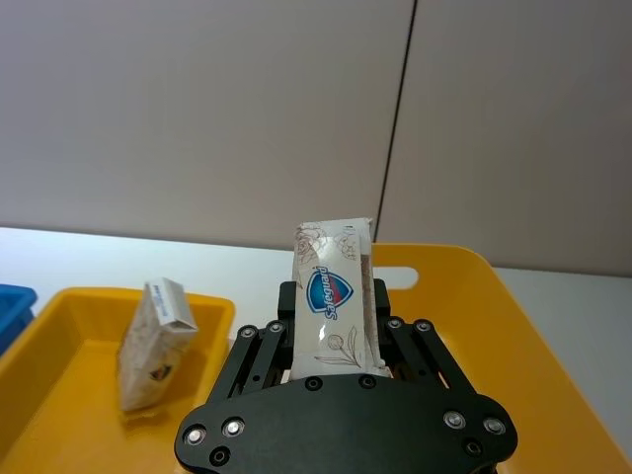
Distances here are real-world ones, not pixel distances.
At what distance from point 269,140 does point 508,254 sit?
0.40 metres

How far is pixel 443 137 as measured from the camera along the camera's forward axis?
0.49 meters

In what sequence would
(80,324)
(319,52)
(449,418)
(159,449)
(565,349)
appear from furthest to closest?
1. (565,349)
2. (319,52)
3. (80,324)
4. (159,449)
5. (449,418)

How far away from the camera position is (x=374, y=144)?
50.3cm

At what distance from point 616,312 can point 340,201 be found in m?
0.42

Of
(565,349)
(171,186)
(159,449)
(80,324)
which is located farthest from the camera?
(171,186)

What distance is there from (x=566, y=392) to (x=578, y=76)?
34.8 cm

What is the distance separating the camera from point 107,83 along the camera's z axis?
18.40 inches

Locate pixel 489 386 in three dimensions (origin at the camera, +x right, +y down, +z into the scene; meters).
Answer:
(0.173, 0.151, 0.388)

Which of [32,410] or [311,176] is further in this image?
[311,176]

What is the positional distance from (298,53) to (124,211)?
1.118ft

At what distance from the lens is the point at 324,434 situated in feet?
0.33

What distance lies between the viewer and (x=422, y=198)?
54.5cm

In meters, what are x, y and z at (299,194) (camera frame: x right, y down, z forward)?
(-0.025, -0.060, 0.550)

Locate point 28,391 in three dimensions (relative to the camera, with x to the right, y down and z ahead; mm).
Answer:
(-255, 137, 339)

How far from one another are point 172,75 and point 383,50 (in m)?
0.25

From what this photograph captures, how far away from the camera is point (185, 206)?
566 mm

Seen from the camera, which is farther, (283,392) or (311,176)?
(311,176)

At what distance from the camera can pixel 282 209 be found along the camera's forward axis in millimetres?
565

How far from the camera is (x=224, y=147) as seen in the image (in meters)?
0.51

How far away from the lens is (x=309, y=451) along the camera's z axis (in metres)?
0.10

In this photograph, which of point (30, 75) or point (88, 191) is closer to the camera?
point (30, 75)

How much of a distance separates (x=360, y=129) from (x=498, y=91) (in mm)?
166
